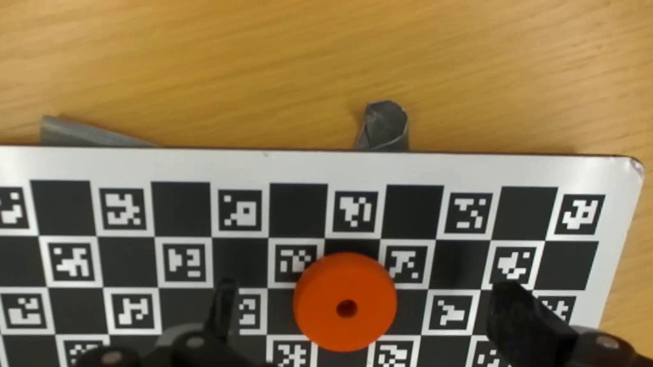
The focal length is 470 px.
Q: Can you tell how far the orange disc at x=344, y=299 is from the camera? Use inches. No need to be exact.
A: 6
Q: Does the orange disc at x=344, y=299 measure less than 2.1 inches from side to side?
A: Yes.
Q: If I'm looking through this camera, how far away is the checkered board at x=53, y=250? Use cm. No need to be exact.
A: 17
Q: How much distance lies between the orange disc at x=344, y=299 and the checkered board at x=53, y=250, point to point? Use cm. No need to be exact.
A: 10
